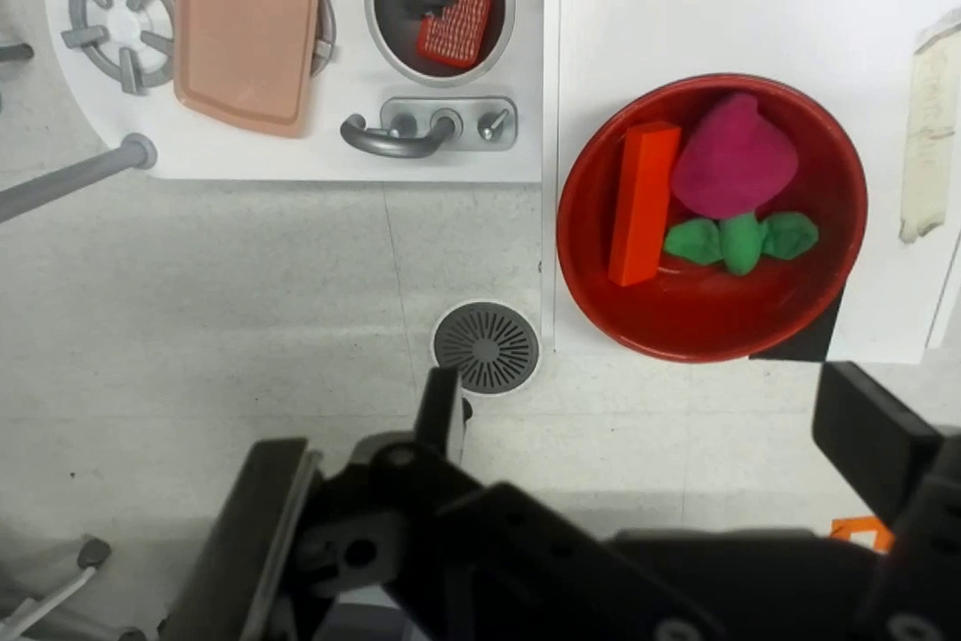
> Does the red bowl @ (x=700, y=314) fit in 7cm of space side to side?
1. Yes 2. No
2.
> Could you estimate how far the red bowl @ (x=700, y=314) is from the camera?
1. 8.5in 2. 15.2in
2.
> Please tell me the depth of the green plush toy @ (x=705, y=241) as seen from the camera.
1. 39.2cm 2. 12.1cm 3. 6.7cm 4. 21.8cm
1.
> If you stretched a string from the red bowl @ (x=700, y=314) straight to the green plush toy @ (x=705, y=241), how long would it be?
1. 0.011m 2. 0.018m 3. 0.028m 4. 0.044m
4.
